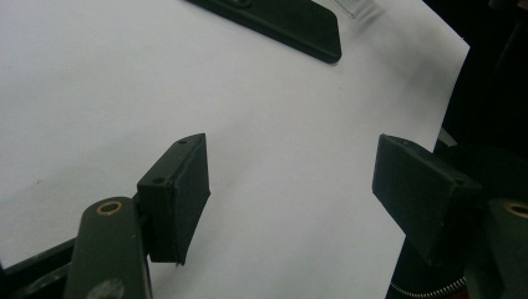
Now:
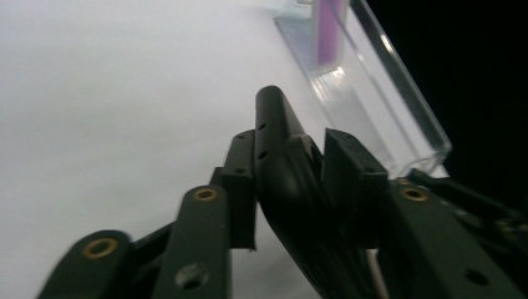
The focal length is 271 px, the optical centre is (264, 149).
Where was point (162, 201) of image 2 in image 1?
[159, 26]
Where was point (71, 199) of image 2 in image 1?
[74, 26]
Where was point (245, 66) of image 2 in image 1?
out of view
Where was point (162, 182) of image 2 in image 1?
[152, 13]
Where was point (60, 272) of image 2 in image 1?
on the gripper
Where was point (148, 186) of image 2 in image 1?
[141, 15]
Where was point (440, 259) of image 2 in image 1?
on the gripper
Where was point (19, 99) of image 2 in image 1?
out of view
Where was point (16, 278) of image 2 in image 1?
[55, 79]
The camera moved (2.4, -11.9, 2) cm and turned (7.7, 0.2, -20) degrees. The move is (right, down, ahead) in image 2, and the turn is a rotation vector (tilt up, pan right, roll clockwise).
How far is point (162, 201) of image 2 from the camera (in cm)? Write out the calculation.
Same point in image 1: (159, 26)
Lens distortion: small
With the camera's turn undone = (159, 26) rotated by (-7.7, -0.2, 20) degrees = (204, 40)
Shift in y = 40 - 201 = -161 px
Pixels from centre = 40 - 149 = -109 px
Depth = (focal length × move down - pixels from centre × move ahead) / shift = (271 × (-11.9) - (-109) × 2) / (-161) = (-3224.9 - (-218)) / (-161) = -3006.9 / (-161) = 18.7 cm
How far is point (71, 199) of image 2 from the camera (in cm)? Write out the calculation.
Same point in image 1: (74, 26)
Lens distortion: small
With the camera's turn undone = (74, 26) rotated by (-7.7, -0.2, 20) degrees = (129, 14)
Shift in y = 14 - 199 = -185 px
Pixels from centre = 14 - 149 = -135 px
Depth = (focal length × move down - pixels from centre × move ahead) / shift = (271 × (-11.9) - (-135) × 2) / (-185) = (-3224.9 - (-270)) / (-185) = -2954.9 / (-185) = 16.0 cm
